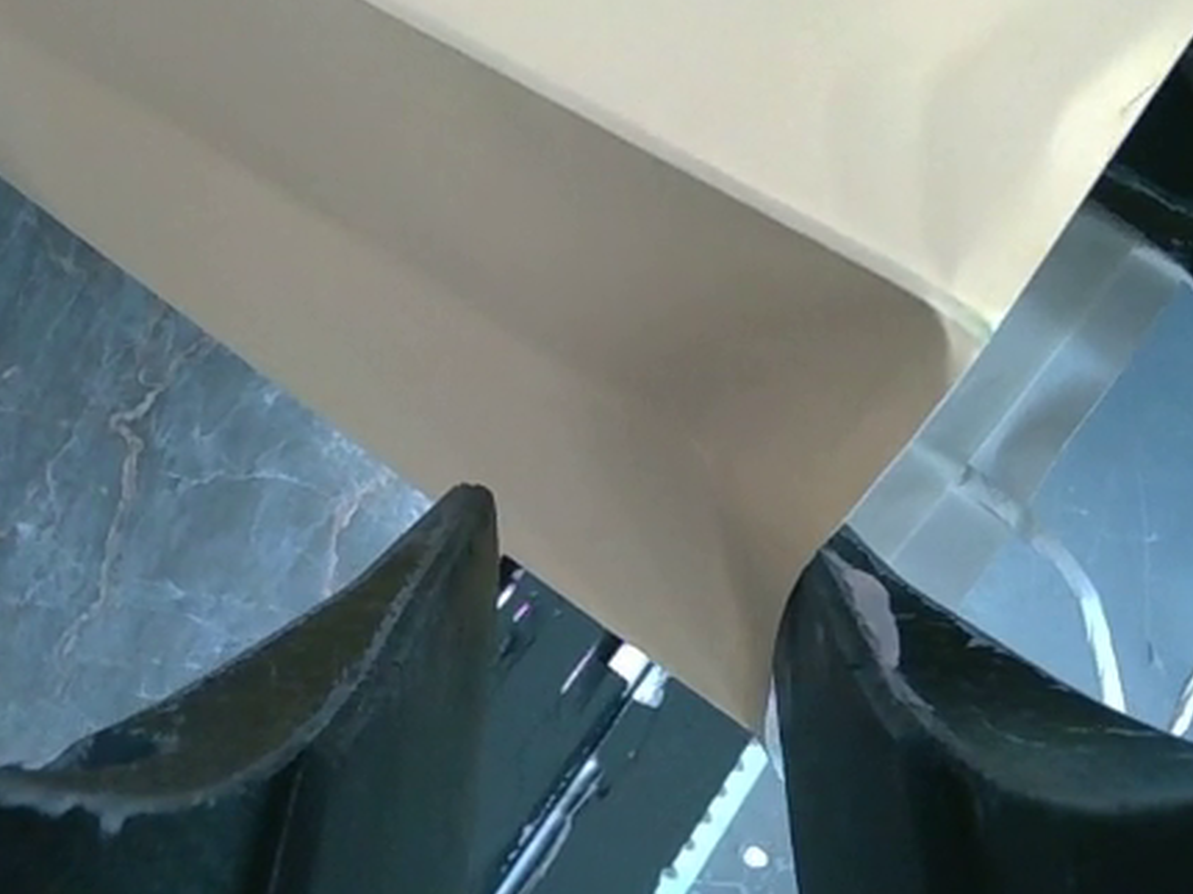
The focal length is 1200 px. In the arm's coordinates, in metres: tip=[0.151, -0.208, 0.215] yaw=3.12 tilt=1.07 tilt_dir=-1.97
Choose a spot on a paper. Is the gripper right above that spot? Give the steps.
Paper: at (570, 37)
Where the gripper would land: (195, 473)
Gap right in the picture ≈ -0.029 m (measured parallel to the ground, though from here the point appears right of the landing spot)
Gap up in the picture ≈ 0.043 m
Picture right, in the arm's axes = (cos(yaw), sin(yaw)) = (cos(3.12), sin(3.12)) = (-1.000, 0.022)
Picture up, in the arm's axes = (-sin(yaw), cos(yaw)) = (-0.022, -1.000)
Move = gap right × picture right + gap up × picture up = -0.029 × (-1.000, 0.022) + 0.043 × (-0.022, -1.000) = (0.028, -0.044) m
Goal = tip + move = (0.151, -0.208) + (0.028, -0.044) = (0.179, -0.252) m
Distance to move = √(0.028² + (-0.044)²) = 0.052 m
Lined up (within 0.02 m)? 0.052 ≥ 0.02, so no
